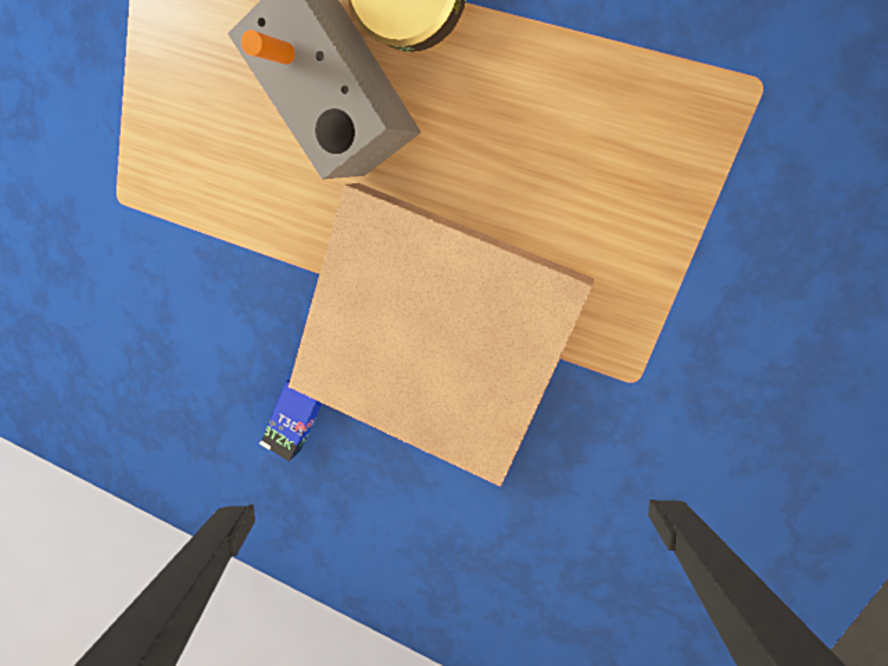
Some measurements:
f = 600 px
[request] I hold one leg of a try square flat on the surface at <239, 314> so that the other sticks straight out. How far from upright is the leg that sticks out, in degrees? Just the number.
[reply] 0
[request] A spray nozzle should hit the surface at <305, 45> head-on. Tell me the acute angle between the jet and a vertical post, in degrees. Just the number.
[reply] 0
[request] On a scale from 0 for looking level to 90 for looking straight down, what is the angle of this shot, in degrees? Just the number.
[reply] 67
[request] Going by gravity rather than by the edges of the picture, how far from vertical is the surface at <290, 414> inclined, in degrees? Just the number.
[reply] 90
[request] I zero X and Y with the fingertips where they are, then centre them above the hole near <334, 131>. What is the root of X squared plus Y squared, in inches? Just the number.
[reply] 7
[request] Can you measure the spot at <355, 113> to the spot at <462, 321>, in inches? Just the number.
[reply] 7
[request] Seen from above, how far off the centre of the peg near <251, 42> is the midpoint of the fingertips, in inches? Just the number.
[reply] 10
